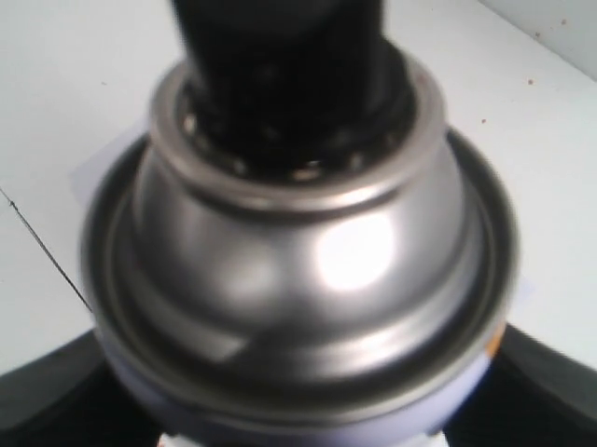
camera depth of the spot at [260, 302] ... 6.8 cm
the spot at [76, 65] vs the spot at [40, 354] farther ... the spot at [76, 65]
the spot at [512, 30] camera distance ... 38.8 cm
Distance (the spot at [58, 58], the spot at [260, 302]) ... 45.0 cm
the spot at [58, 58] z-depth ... 43.1 cm
